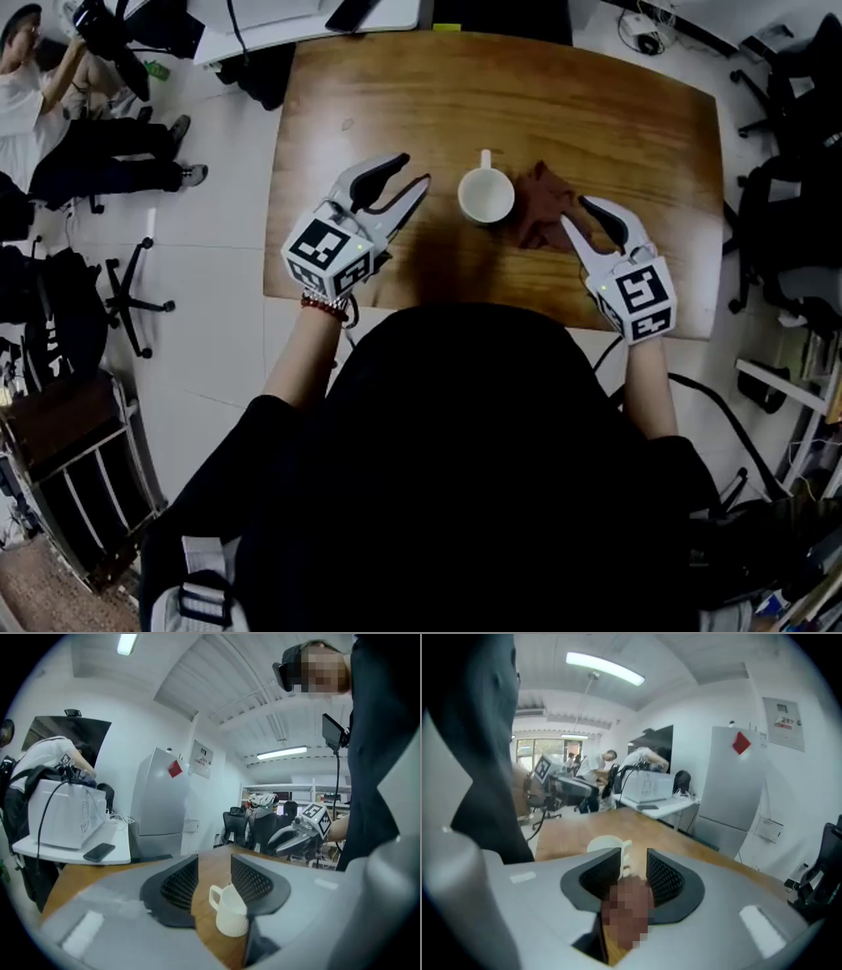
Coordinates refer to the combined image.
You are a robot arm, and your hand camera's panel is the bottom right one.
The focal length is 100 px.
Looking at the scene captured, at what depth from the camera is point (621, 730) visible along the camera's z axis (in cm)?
299.8

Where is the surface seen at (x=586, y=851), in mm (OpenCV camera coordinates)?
(-163, 174, 308)

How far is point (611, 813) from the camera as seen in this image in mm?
650

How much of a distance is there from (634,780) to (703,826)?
2.637 ft

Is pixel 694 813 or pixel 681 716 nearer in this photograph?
pixel 694 813

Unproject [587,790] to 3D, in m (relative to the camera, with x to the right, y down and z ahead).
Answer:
(-0.122, -0.032, 0.249)

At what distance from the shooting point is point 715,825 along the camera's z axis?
2.467 feet

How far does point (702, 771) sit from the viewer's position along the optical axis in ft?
4.10

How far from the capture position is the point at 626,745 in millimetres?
2894

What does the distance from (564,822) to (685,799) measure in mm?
1186

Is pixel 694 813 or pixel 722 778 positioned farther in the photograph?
pixel 694 813

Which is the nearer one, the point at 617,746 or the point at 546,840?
the point at 546,840

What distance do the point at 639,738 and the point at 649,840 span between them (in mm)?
2064

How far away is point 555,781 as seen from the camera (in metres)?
0.22

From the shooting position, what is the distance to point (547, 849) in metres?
0.27

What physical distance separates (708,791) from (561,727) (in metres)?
5.62

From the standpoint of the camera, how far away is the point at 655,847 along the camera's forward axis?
367 millimetres

